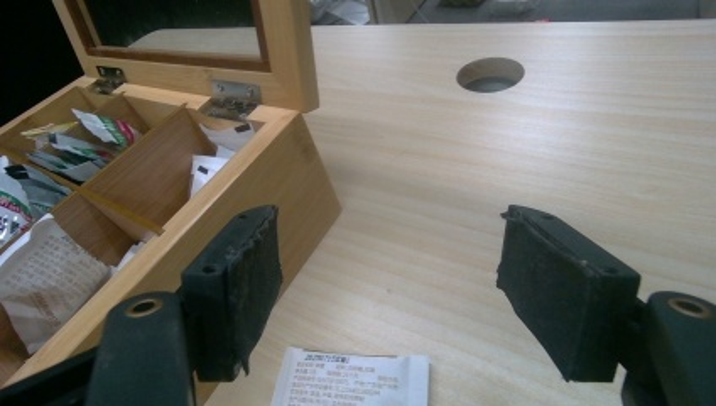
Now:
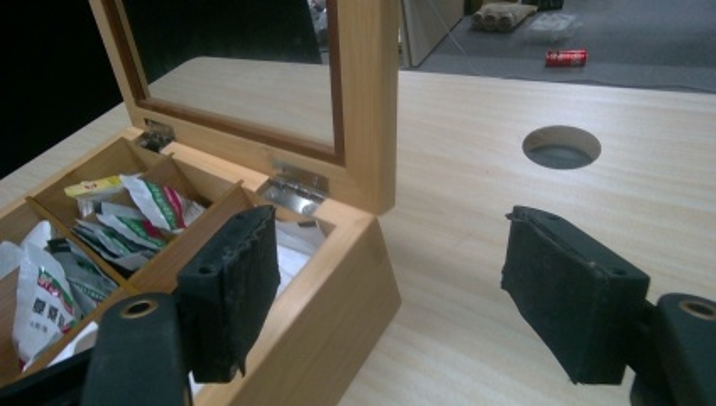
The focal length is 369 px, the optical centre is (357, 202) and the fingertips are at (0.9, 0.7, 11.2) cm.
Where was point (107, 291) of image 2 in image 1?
[63, 202]
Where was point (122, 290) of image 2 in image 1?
[76, 192]
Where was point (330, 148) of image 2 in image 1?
[257, 56]
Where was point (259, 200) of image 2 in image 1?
[202, 118]
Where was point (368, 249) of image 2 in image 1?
[297, 143]
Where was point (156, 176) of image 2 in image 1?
[108, 113]
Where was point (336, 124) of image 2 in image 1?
[259, 34]
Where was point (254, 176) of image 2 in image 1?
[197, 98]
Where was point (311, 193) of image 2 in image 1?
[246, 104]
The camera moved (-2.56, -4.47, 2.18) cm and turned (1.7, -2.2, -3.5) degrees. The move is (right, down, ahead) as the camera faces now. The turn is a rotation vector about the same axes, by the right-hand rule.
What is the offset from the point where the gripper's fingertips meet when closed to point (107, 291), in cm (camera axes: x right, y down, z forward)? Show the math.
In image 1: (63, 202)
Lens distortion: small
Corrected for the turn = (63, 202) rotated by (-1.7, 2.2, 3.5) degrees = (86, 196)
Shift in y = 196 - 291 = -95 px
Pixels from centre = 196 - 202 = -6 px
Depth = (focal length * move down - pixels from centre * move ahead) / shift = (369 * (-4.47) - (-6) * 2.18) / (-95) = (-1649.43 - (-13.08)) / (-95) = -1636.35 / (-95) = 17.2 cm
Right of the camera ~ -11.8 cm
Down from the camera ~ 4.2 cm
Offset = (right, down, depth) - fingertips = (-11.8, 4.2, 17.2) - (0.9, 0.7, 11.2) = (-12.7, 3.5, 6.0) cm
Would the fingertips close on that exact spot? no
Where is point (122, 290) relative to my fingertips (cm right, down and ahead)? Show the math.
In image 1: (76, 192)
Lens distortion: small
Corrected for the turn = (76, 192) rotated by (-1.7, 2.2, 3.5) degrees = (99, 187)
Shift in y = 187 - 290 = -103 px
Pixels from centre = 187 - 202 = -15 px
Depth = (focal length * move down - pixels from centre * move ahead) / shift = (369 * (-4.47) - (-15) * 2.18) / (-103) = (-1649.43 - (-32.7)) / (-103) = -1616.73 / (-103) = 15.7 cm
Right of the camera = (x - centre x) * depth / focal length = (122 - 357) * 15.7 / 369 = -10.0 cm
Down from the camera = (y - centre y) * depth / focal length = (290 - 202) * 15.7 / 369 = 3.7 cm
Offset = (right, down, depth) - fingertips = (-10.0, 3.7, 15.7) - (0.9, 0.7, 11.2) = (-10.9, 3.0, 4.5) cm
Would the fingertips close on that exact spot? no
